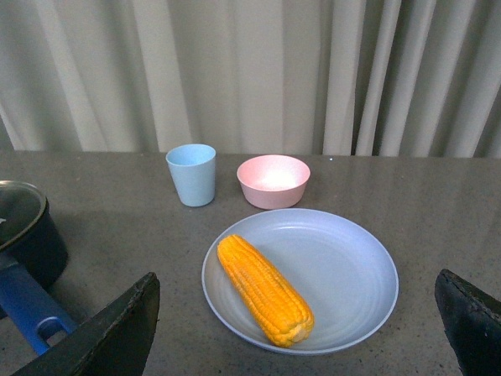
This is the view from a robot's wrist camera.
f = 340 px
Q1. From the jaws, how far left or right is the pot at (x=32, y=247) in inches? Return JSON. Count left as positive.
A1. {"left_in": 10.7}

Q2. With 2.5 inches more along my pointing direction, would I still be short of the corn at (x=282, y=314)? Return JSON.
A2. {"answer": true}

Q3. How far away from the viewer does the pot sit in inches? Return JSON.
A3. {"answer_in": 14.5}

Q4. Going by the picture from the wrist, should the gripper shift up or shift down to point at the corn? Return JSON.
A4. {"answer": "down"}

